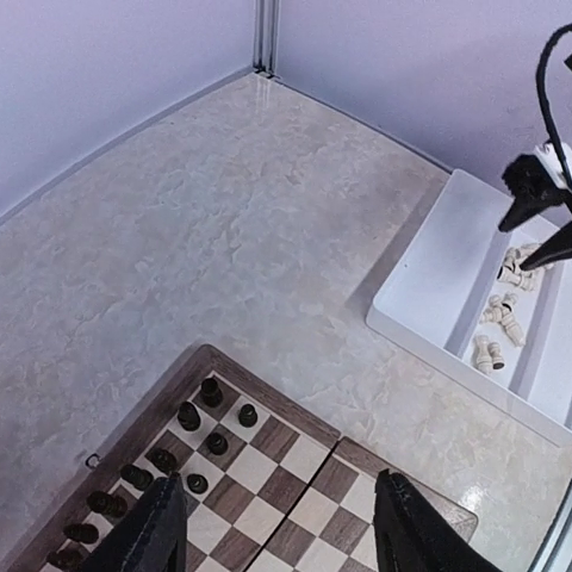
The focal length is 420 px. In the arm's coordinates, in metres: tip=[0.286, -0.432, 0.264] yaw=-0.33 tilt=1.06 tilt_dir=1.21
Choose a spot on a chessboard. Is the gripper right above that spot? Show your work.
Chessboard: at (279, 493)
Spot straight below the gripper: (260, 527)
Error right in the image ~ 0.015 m
Error up in the image ~ 0.027 m
Image right, in the arm's axes = (cos(yaw), sin(yaw)) = (cos(-0.33), sin(-0.33)) = (0.946, -0.324)
Image up, in the arm's axes = (-sin(yaw), cos(yaw)) = (0.324, 0.946)
Move = error right * image right + error up * image up = 0.015 * (0.946, -0.324) + 0.027 * (0.324, 0.946) = (0.023, 0.021) m
New position = tip + move = (0.286, -0.432) + (0.023, 0.021) = (0.309, -0.411) m
Length of the move = sqrt(0.023**2 + 0.021**2) = 0.031 m
Lined up (within 0.02 m)? 0.031 >= 0.02, so no
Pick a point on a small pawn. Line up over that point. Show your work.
Small pawn: at (247, 416)
Spot straight below the gripper: (260, 527)
Error right in the image ~ -0.011 m
Error up in the image ~ 0.086 m
Image right, in the arm's axes = (cos(yaw), sin(yaw)) = (cos(-0.33), sin(-0.33)) = (0.946, -0.324)
Image up, in the arm's axes = (-sin(yaw), cos(yaw)) = (0.324, 0.946)
Move = error right * image right + error up * image up = -0.011 * (0.946, -0.324) + 0.086 * (0.324, 0.946) = (0.017, 0.085) m
New position = tip + move = (0.286, -0.432) + (0.017, 0.085) = (0.303, -0.347) m
Length of the move = sqrt(0.017**2 + 0.085**2) = 0.087 m
Lined up to begin with (within 0.02 m)? 0.087 >= 0.02, so no
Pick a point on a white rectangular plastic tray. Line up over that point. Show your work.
White rectangular plastic tray: at (430, 303)
Spot straight below the gripper: (260, 527)
Error right in the image ~ 0.182 m
Error up in the image ~ 0.217 m
Image right, in the arm's axes = (cos(yaw), sin(yaw)) = (cos(-0.33), sin(-0.33)) = (0.946, -0.324)
Image up, in the arm's axes = (-sin(yaw), cos(yaw)) = (0.324, 0.946)
Move = error right * image right + error up * image up = 0.182 * (0.946, -0.324) + 0.217 * (0.324, 0.946) = (0.242, 0.146) m
New position = tip + move = (0.286, -0.432) + (0.242, 0.146) = (0.528, -0.286) m
Length of the move = sqrt(0.242**2 + 0.146**2) = 0.283 m
Lined up to begin with (within 0.02 m)? 0.283 >= 0.02, so no
